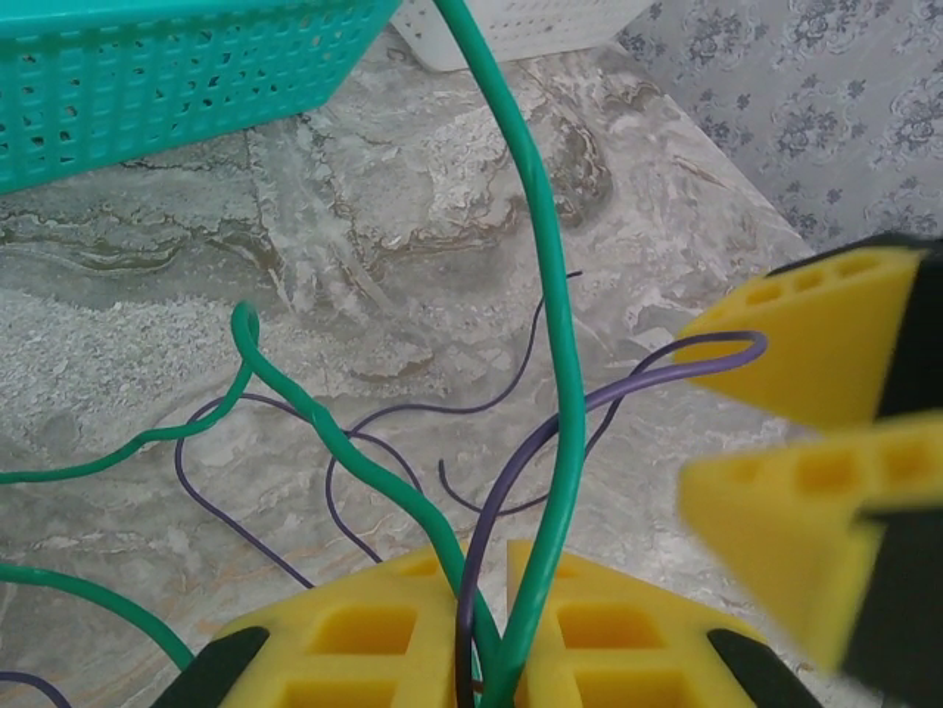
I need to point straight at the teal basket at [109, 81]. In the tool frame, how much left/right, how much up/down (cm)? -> Left: 12.1 cm and up: 7.2 cm.
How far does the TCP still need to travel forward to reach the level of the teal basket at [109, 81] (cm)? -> 13.2 cm.
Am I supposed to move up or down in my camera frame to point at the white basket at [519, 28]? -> Up.
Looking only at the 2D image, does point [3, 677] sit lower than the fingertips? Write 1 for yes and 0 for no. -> 1.
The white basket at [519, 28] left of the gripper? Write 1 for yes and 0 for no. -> 0
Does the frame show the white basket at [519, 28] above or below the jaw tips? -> Above.
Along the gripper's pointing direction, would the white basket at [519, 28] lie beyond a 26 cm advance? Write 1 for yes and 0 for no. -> 1
